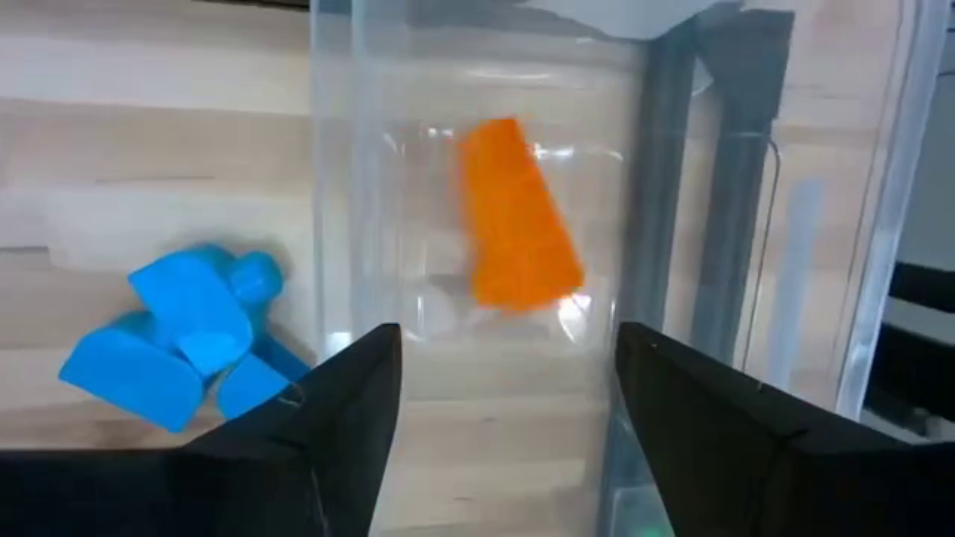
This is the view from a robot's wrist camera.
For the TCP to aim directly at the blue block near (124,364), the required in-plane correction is 18.8 centimetres to the left and 7.7 centimetres down.
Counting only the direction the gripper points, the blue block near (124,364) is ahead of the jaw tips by 11.4 centimetres.
